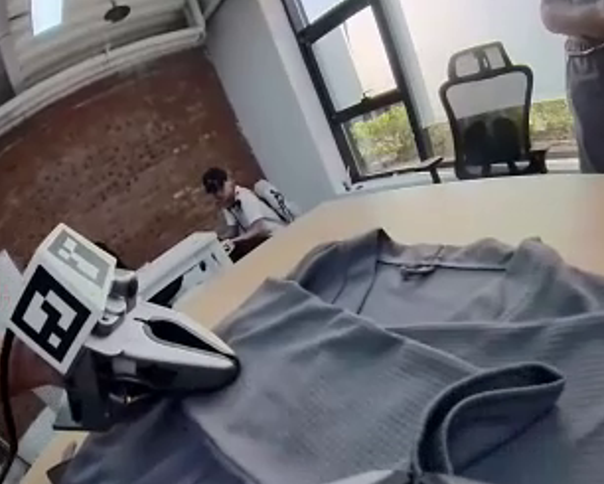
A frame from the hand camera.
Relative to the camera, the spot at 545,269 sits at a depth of 17.6cm.
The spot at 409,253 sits 32.9cm from the camera.
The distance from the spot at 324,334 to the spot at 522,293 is 17.0cm.
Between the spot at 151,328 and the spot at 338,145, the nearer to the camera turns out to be the spot at 151,328.
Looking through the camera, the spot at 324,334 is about 25.5cm away.
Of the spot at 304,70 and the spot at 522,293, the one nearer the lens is the spot at 522,293.
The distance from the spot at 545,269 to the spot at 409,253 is 16.5cm.
